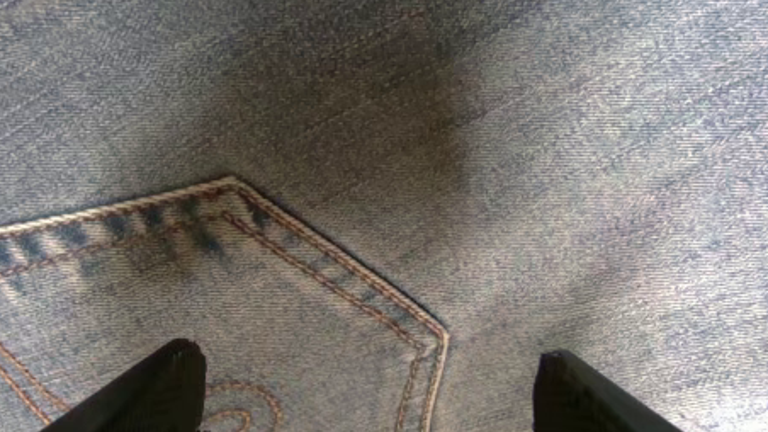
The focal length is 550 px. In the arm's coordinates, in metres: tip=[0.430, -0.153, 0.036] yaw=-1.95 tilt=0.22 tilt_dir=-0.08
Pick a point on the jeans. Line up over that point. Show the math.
Jeans: pixel (389, 128)
Where the gripper would land: (381, 273)
Offset right in the picture ≈ 0.001 m
Offset up in the picture ≈ 0.036 m
Picture right, in the arm's axes = (cos(yaw), sin(yaw)) = (cos(-1.95), sin(-1.95)) = (-0.370, -0.929)
Picture up, in the arm's axes = (-sin(yaw), cos(yaw)) = (0.929, -0.370)
Move = offset right × picture right + offset up × picture up = 0.001 × (-0.370, -0.929) + 0.036 × (0.929, -0.370) = (0.033, -0.014) m
Goal = tip + move = (0.430, -0.153) + (0.033, -0.014) = (0.463, -0.167) m
Length of the move = √(0.033² + (-0.014)²) = 0.036 m
Lined up already (within 0.02 m)? 0.036 ≥ 0.02, so no
